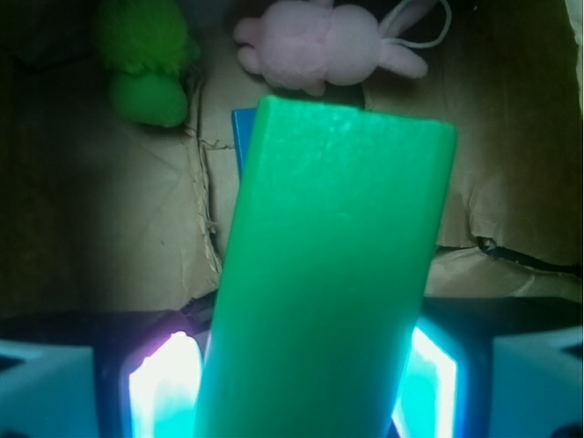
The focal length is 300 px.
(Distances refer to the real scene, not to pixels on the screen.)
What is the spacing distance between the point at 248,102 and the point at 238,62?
0.082 ft

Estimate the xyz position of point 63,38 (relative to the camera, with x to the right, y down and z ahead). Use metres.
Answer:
(-0.120, -0.104, 0.155)

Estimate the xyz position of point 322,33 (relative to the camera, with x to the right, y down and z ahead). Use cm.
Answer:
(2.2, -9.4, 14.4)

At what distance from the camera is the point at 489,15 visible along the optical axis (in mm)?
147

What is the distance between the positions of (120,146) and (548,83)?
0.231m

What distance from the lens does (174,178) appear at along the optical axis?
0.179m

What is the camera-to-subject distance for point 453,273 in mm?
173

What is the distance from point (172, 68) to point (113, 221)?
0.093m

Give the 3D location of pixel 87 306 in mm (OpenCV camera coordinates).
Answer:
(-113, 49, 172)

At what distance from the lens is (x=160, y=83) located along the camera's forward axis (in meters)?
0.151

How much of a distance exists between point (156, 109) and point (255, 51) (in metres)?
0.063

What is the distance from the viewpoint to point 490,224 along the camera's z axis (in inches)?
6.61

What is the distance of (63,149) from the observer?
174 millimetres

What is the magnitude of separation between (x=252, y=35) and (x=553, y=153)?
0.165 m

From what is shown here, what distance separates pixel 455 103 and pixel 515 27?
0.052 metres

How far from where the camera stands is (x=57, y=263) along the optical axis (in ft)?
0.556

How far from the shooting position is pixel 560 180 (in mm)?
132

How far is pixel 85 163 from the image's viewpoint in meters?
0.177
